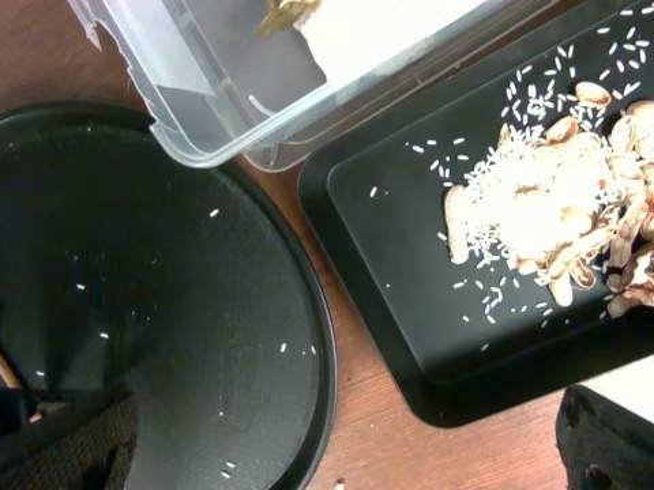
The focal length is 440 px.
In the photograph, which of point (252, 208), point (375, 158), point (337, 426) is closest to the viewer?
point (375, 158)

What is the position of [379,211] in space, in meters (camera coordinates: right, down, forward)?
(0.035, -0.022, 0.288)

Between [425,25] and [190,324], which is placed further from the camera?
[190,324]

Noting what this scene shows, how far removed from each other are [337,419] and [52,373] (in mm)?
235

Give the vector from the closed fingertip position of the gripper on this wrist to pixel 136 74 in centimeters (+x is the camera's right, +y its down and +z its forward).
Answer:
(-8.9, -11.2, 10.7)

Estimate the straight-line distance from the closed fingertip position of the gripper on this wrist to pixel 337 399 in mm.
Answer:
241

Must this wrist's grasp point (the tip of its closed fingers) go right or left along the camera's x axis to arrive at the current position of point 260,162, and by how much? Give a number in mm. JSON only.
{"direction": "left", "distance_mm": 47}

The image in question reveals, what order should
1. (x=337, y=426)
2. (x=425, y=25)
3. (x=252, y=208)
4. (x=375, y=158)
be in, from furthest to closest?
(x=337, y=426)
(x=252, y=208)
(x=375, y=158)
(x=425, y=25)

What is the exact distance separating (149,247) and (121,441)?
25.4 centimetres

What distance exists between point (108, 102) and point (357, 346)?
0.796ft

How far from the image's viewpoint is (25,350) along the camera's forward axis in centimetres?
36.7

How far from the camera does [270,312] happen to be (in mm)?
315

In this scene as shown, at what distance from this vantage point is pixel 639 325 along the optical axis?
25.8cm

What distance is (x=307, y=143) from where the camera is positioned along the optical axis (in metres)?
0.288

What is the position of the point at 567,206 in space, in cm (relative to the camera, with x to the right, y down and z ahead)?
(14.5, -2.3, 25.9)

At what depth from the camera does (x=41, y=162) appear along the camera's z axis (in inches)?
13.06

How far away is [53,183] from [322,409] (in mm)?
258

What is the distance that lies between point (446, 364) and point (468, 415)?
0.135 feet

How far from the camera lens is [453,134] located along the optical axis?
270 millimetres

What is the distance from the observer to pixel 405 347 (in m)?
0.300

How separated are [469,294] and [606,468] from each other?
0.705 feet

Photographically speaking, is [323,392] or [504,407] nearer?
[504,407]

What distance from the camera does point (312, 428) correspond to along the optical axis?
12.81 inches

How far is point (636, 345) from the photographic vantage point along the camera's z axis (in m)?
0.245

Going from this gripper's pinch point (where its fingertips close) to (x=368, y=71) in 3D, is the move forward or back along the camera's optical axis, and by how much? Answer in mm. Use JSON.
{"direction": "forward", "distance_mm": 93}

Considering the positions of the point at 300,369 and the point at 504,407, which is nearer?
the point at 504,407

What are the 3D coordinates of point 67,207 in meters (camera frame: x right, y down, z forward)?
(-0.192, -0.028, 0.334)
